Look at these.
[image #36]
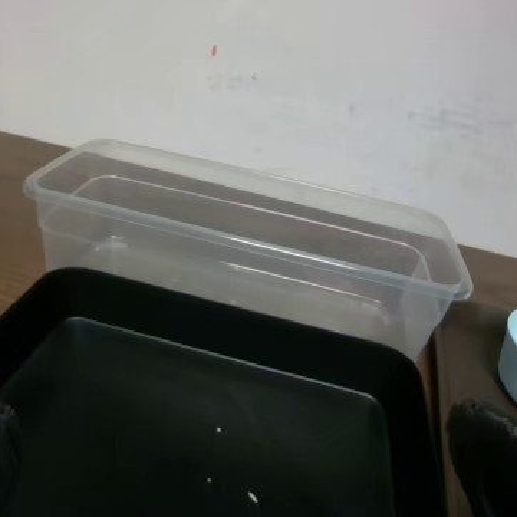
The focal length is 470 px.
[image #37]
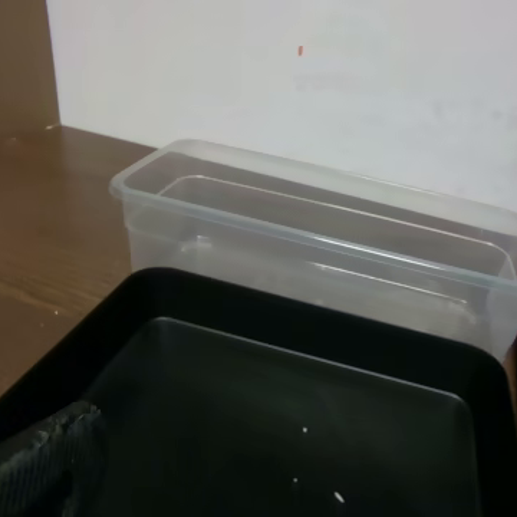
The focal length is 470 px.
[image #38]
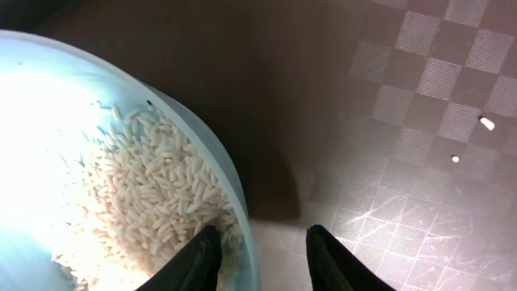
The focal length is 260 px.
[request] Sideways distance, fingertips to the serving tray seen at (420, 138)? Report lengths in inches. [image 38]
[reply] right 2.4
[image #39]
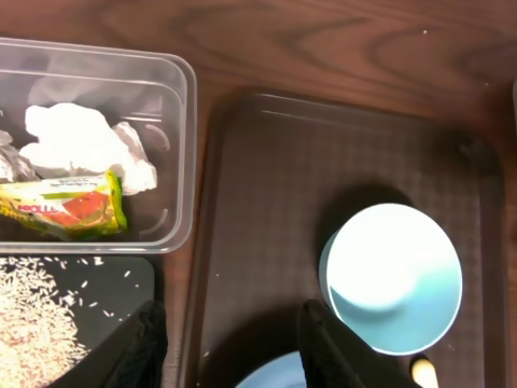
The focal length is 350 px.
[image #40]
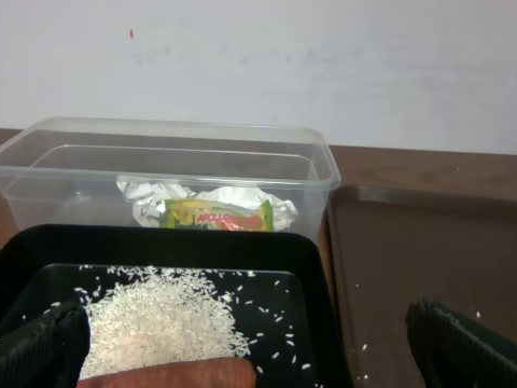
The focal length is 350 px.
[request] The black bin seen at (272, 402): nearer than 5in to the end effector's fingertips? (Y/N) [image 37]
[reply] N
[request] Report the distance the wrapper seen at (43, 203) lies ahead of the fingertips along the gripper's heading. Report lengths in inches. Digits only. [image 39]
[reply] 6.3
